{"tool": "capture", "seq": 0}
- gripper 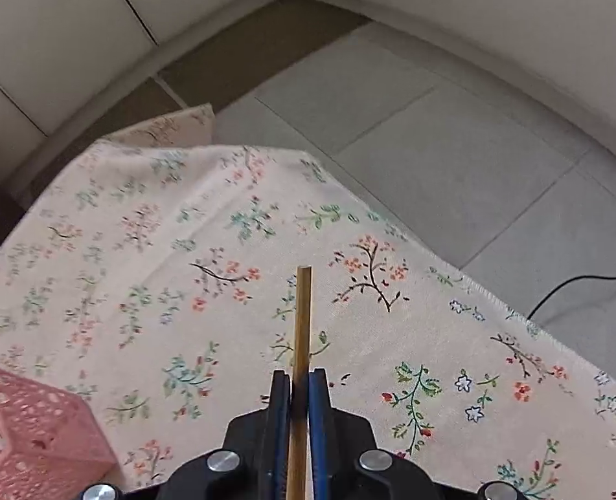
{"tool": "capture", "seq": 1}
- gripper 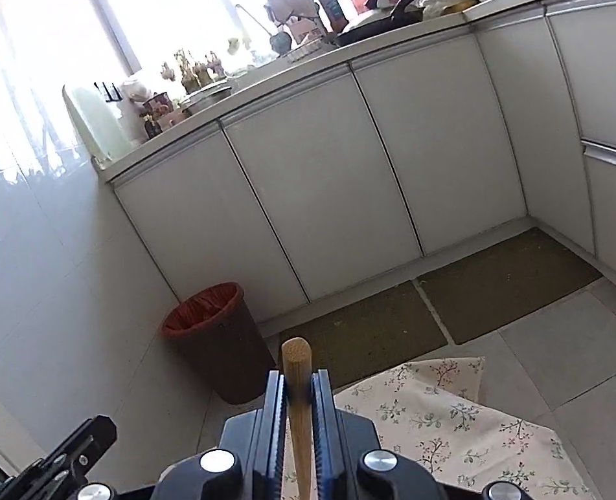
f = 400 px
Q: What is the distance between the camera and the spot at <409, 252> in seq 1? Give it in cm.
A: approximately 126.8cm
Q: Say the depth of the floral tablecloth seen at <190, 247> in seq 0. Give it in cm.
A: approximately 30.4cm
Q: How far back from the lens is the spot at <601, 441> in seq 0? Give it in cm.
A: approximately 15.4cm
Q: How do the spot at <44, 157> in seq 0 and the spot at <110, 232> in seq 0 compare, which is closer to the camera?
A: the spot at <110, 232> in seq 0
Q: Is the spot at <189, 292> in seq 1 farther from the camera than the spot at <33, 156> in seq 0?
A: yes
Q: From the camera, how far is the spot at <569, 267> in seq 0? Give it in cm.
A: approximately 45.6cm
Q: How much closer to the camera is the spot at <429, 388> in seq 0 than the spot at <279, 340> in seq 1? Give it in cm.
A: 113.8cm
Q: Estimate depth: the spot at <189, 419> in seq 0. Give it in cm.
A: approximately 23.2cm
